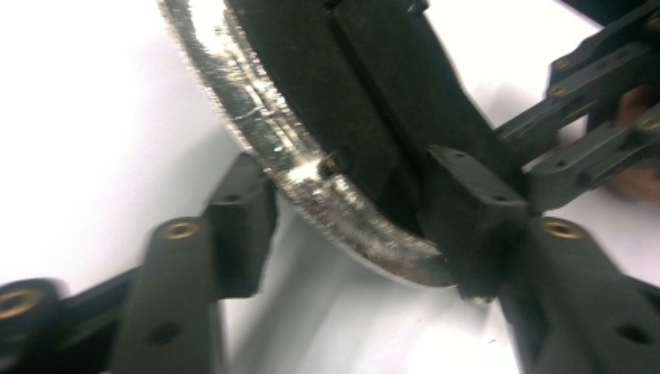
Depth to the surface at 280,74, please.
3.5 in
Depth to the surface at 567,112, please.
6.3 in
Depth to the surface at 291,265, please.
4.8 in
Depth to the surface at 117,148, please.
4.9 in
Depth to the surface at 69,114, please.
5.0 in
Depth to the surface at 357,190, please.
3.6 in
